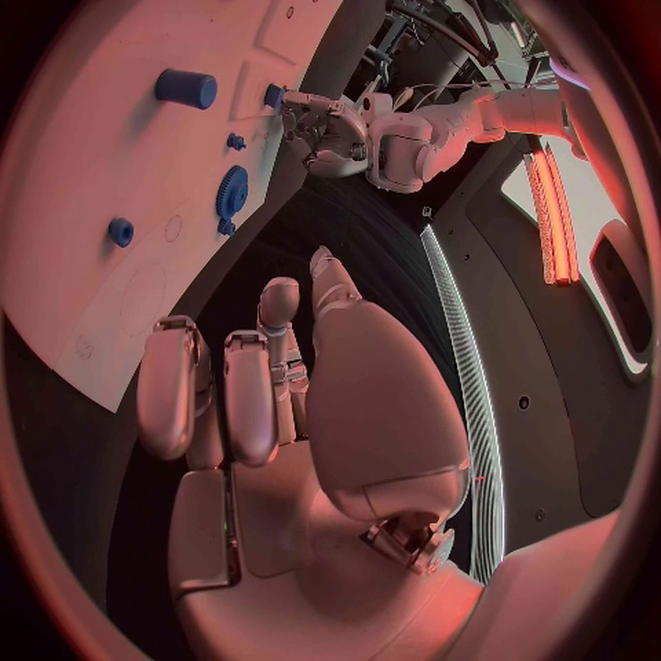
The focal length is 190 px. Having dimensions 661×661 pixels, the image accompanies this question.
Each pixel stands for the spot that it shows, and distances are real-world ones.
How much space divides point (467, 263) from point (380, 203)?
125.2 centimetres

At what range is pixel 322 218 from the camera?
1.173m

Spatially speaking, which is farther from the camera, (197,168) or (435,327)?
(435,327)

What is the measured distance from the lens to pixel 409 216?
100.31 inches

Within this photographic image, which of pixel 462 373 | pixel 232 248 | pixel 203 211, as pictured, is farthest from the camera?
pixel 462 373

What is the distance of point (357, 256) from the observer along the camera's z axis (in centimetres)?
119.3

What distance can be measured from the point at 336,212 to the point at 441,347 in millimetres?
1210

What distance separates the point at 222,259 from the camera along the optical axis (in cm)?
30.5

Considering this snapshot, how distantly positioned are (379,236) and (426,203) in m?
1.685

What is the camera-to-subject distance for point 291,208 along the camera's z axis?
1.032m

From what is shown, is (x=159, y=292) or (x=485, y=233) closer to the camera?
(x=159, y=292)

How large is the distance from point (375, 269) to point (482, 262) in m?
1.329

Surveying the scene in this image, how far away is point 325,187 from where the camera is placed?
145.4 centimetres

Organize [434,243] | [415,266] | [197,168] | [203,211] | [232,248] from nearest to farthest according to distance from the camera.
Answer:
[197,168] < [203,211] < [232,248] < [415,266] < [434,243]

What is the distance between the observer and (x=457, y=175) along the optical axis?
81.54 inches

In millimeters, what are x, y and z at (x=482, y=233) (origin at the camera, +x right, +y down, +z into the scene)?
(1785, -878, 1551)

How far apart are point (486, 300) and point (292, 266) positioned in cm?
172.5

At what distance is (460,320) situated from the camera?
1.520 metres

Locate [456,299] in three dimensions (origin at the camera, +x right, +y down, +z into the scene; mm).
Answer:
(1370, -255, 1648)

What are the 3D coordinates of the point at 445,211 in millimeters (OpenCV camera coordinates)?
(1858, -1470, 2299)

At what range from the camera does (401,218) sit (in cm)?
243.2

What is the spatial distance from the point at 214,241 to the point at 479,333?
1877 millimetres

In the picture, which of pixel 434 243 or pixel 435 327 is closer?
pixel 435 327
